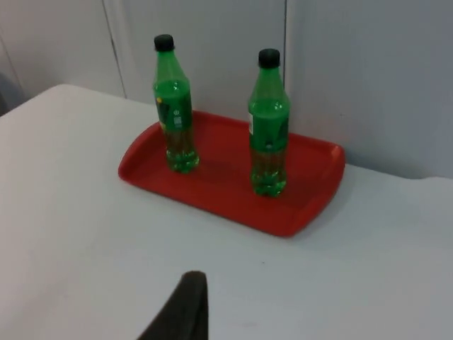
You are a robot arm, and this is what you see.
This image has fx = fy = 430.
Prompt: Between the cap at pixel (270, 56) and the bottle at pixel (170, 86), which would max() with key set to pixel x return, the bottle at pixel (170, 86) or the cap at pixel (270, 56)?
[a] the cap
[b] the bottle
Response: [a]

Prompt: From the camera's view, which side of the cap at pixel (270, 56) faces away from the bottle at pixel (170, 86), right or left, so a sideways reach there won't hit the bottle at pixel (170, 86)?
[a] right
[b] left
Response: [a]

